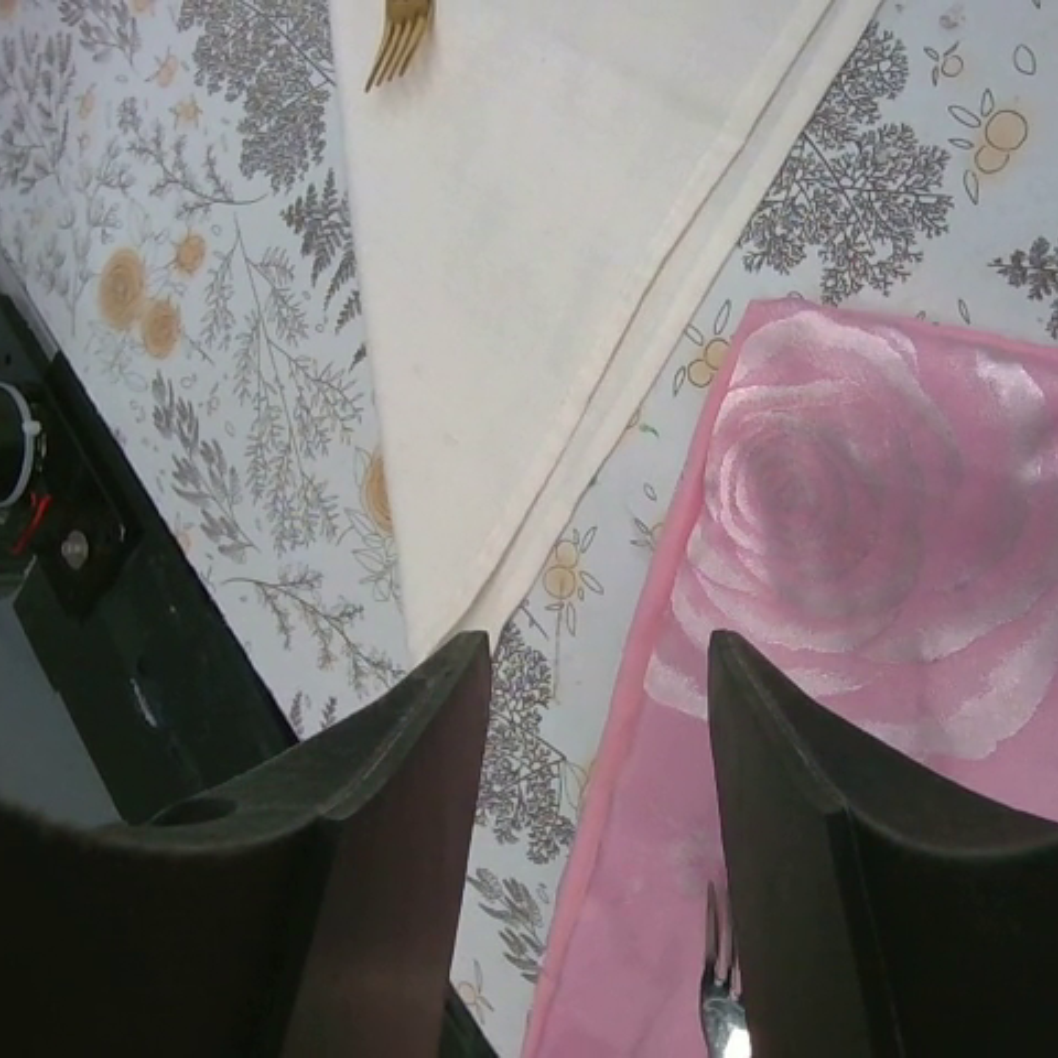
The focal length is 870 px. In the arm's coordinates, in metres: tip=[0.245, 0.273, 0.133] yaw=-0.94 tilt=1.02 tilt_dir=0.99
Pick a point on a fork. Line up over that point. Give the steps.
Fork: at (400, 42)
Going straight down, the gripper lands at: (796, 625)
Offset right in the image: about -0.151 m
Offset up in the image: about 0.218 m
Image right, in the arm's axes = (cos(yaw), sin(yaw)) = (cos(-0.94), sin(-0.94)) = (0.590, -0.808)
Image up, in the arm's axes = (-sin(yaw), cos(yaw)) = (0.808, 0.590)
Move = offset right * image right + offset up * image up = -0.151 * (0.590, -0.808) + 0.218 * (0.808, 0.590) = (0.087, 0.251) m
New position = tip + move = (0.245, 0.273) + (0.087, 0.251) = (0.332, 0.524) m
Length of the move = sqrt(0.087^2 + 0.251^2) = 0.266 m
Lined up before the move (within 0.02 m)? 0.266 >= 0.02, so no
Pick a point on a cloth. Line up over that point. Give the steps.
Cloth: at (563, 170)
Going straight down, the gripper lands at: (796, 625)
Offset right in the image: about -0.080 m
Offset up in the image: about 0.153 m
Image right, in the arm's axes = (cos(yaw), sin(yaw)) = (cos(-0.94), sin(-0.94)) = (0.590, -0.808)
Image up, in the arm's axes = (-sin(yaw), cos(yaw)) = (0.808, 0.590)
Move = offset right * image right + offset up * image up = -0.080 * (0.590, -0.808) + 0.153 * (0.808, 0.590) = (0.076, 0.155) m
New position = tip + move = (0.245, 0.273) + (0.076, 0.155) = (0.321, 0.428) m
Length of the move = sqrt(0.076^2 + 0.155^2) = 0.173 m
Lined up before the move (within 0.02 m)? 0.173 >= 0.02, so no
